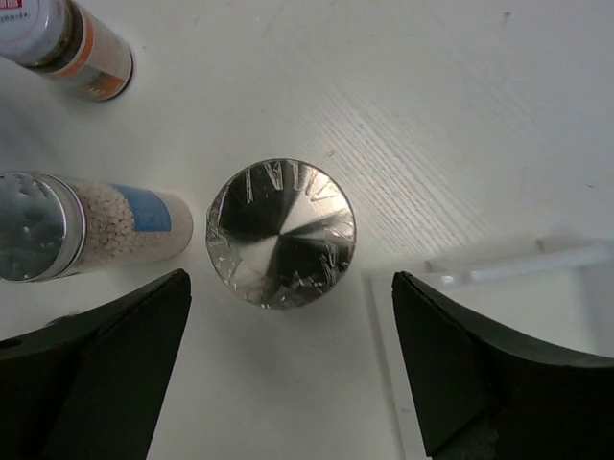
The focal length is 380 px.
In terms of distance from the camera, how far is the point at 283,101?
320 millimetres

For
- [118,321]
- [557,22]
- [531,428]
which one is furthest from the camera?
[557,22]

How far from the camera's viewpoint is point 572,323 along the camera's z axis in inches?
11.82

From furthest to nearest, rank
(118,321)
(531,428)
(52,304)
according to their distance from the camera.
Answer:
(52,304) > (118,321) > (531,428)

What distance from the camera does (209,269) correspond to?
331mm

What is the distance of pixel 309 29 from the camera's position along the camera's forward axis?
31.5cm

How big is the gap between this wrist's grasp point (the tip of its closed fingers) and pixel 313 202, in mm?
36

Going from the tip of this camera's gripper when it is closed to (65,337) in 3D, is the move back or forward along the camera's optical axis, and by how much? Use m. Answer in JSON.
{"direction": "back", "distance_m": 0.070}

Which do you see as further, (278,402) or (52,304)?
(52,304)

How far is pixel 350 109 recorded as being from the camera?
1.029 feet

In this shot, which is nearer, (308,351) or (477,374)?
(477,374)

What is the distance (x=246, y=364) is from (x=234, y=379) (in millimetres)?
17

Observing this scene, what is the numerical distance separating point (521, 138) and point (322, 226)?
0.741ft

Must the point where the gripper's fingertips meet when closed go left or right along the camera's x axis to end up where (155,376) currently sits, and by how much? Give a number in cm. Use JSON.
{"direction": "left", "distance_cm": 4.1}

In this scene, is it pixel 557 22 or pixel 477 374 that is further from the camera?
pixel 557 22

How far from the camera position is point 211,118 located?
327 mm

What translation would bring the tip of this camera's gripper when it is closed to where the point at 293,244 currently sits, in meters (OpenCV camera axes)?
(0.000, -0.013, 0.017)

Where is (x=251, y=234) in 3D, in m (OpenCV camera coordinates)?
(-0.025, -0.001, 0.170)

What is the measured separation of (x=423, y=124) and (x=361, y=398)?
9.31 inches

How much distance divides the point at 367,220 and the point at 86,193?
20.4 cm

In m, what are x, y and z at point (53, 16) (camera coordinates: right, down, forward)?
(-0.166, -0.143, 0.243)

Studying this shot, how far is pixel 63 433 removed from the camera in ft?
0.241

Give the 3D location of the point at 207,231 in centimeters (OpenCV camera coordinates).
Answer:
(-4.6, -0.2, 17.4)

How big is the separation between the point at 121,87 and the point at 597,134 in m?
0.398

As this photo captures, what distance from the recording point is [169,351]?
0.126 m

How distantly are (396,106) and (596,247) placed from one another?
0.187 metres

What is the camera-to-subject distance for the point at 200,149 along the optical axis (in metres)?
0.329
